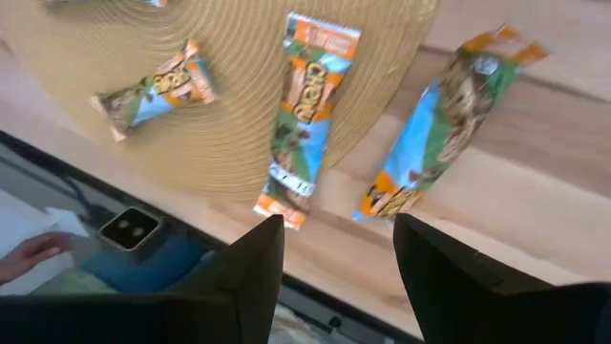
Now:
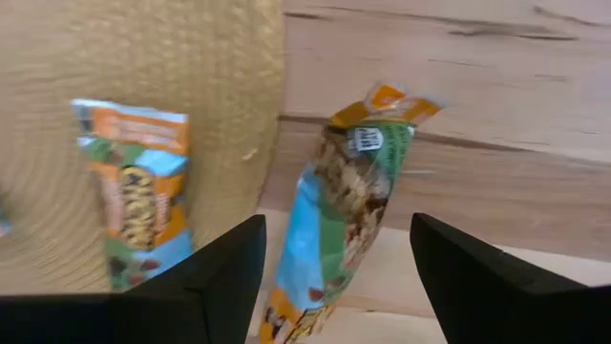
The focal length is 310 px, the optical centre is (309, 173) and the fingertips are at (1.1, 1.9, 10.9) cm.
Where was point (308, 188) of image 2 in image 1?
[430, 96]
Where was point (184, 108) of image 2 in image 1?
[357, 29]
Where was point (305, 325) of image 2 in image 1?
[398, 202]
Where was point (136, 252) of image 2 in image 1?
[300, 122]
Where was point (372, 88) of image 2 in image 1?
[501, 24]
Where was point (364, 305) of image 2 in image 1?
[437, 212]
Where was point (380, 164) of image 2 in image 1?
[489, 86]
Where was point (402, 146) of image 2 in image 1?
[508, 78]
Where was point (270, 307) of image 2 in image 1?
[374, 185]
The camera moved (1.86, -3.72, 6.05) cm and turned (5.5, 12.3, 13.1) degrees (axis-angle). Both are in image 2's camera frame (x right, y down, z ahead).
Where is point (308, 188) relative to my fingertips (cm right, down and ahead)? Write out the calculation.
Match in image 1: (430, 96)
Lens distortion: small
Without the rotation = (430, 96) rotated by (-5.5, -12.3, -13.1) degrees = (342, 114)
Shift in y = 114 - 188 = -74 px
Pixels from centre = 114 - 173 = -59 px
Depth = (focal length · move down - pixels from centre · move ahead) / shift = (310 · (-3.72) - (-59) · 6.05) / (-74) = (-1153.2 - (-356.95)) / (-74) = -796.25 / (-74) = 10.8 cm
Right of the camera = (x - centre x) · depth / focal length = (308 - 309) · 10.8 / 310 = 0.0 cm
Down from the camera = (y - centre y) · depth / focal length = (188 - 173) · 10.8 / 310 = 0.5 cm
From the fingertips = (right, down, depth) - fingertips = (0.0, 0.5, 10.8) - (1.1, 1.9, 10.9) = (-1.1, -1.4, -0.1) cm
Between the fingers? maybe
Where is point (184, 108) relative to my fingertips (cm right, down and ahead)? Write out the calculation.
Match in image 1: (357, 29)
Lens distortion: small
Without the rotation = (357, 29) rotated by (-5.5, -12.3, -13.1) degrees = (261, 64)
Shift in x = 261 - 184 = 77 px
Pixels from centre = 261 - 309 = -48 px
Depth = (focal length · move right - pixels from centre · move ahead) / shift = (310 · 1.86 - (-48) · 6.05) / 77 = (576.6 - (-290.4)) / 77 = 867 / 77 = 11.3 cm
Right of the camera = (x - centre x) · depth / focal length = (184 - 309) · 11.3 / 310 = -4.6 cm
Down from the camera = (y - centre y) · depth / focal length = (108 - 173) · 11.3 / 310 = -2.4 cm
From the fingertips = (right, down, depth) - fingertips = (-4.6, -2.4, 11.3) - (1.1, 1.9, 10.9) = (-5.7, -4.3, 0.4) cm
Between the fingers? no
